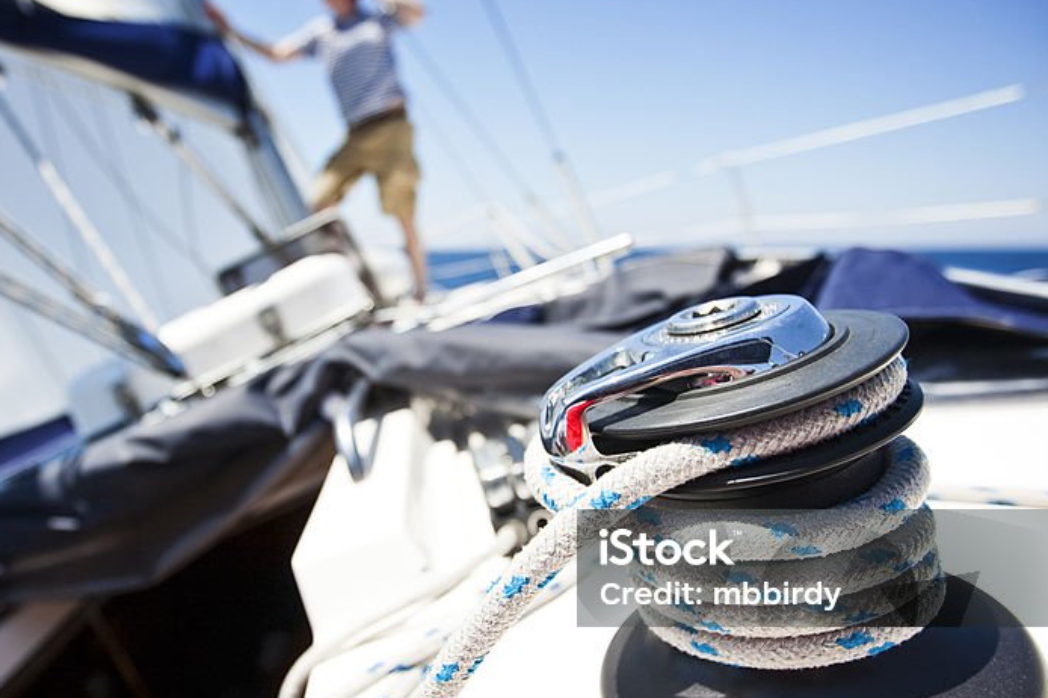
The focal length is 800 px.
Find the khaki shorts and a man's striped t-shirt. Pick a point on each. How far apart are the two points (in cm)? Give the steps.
Khaki shorts: pixel (375, 160), depth ≈ 403.0 cm
Man's striped t-shirt: pixel (355, 61), depth ≈ 403.3 cm
Gap across the image ≈ 51.5 cm
Depth gap = 403.3 - 403.0 = 0.3 cm
Distance = √(gap across the image² + depth gap²) = √(51.5² + 0.3²) = 51.5 cm
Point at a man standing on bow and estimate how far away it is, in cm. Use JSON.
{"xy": [361, 91], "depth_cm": 402.0}
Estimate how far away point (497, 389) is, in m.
1.75
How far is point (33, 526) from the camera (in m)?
2.03
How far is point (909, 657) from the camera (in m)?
0.96
